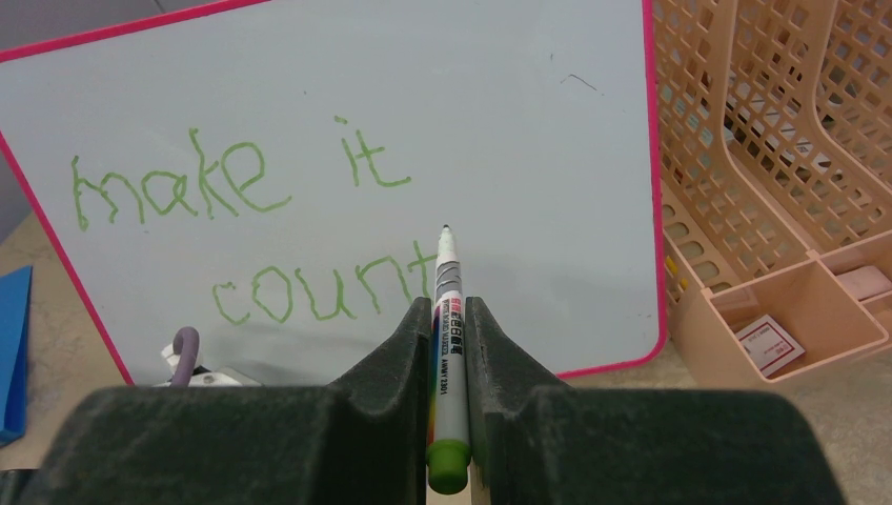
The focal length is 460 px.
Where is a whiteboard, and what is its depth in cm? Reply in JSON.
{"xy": [484, 92], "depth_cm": 28.4}
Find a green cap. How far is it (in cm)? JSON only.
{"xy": [447, 451], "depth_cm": 8.9}
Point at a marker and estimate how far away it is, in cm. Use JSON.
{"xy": [447, 420], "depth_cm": 9.5}
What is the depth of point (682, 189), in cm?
44.2
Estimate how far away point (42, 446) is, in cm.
42.1
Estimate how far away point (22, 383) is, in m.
0.457
